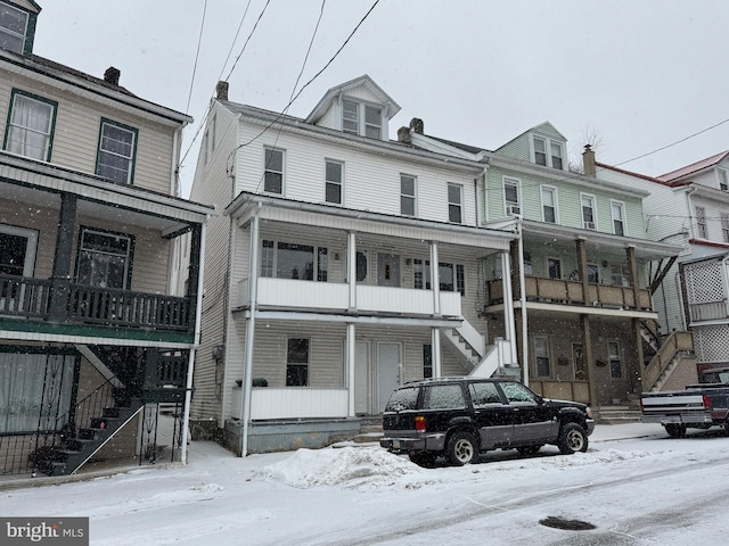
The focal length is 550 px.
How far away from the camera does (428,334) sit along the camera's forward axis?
19.6m

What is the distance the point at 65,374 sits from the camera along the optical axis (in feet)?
41.8

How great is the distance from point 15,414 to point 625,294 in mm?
21235

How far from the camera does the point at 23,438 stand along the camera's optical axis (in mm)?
11953

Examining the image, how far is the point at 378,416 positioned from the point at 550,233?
992cm

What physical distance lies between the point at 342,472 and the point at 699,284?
73.0 ft

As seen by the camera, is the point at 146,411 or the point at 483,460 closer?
the point at 483,460

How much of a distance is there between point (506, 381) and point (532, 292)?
880 centimetres

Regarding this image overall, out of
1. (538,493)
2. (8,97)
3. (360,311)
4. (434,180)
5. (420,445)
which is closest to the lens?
(538,493)

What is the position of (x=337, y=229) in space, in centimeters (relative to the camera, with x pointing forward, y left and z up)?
(1658, 81, 133)

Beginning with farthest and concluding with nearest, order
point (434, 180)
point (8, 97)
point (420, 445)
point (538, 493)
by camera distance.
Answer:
1. point (434, 180)
2. point (8, 97)
3. point (420, 445)
4. point (538, 493)

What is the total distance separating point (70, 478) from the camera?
10.6 m

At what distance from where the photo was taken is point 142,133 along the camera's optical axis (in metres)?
14.9

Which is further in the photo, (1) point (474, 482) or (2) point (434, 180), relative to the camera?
(2) point (434, 180)

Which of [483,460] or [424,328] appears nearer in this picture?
[483,460]

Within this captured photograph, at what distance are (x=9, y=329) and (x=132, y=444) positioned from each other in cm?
467

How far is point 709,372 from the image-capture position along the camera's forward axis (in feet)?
56.5

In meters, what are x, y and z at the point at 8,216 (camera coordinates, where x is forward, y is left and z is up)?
(12.37, 8.04, 1.27)

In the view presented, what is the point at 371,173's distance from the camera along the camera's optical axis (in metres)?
19.8

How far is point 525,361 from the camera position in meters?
18.5

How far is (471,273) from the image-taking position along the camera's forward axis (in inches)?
833

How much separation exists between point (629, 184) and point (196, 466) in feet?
82.7

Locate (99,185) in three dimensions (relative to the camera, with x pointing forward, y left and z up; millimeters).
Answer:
(11742, 5679, 1869)
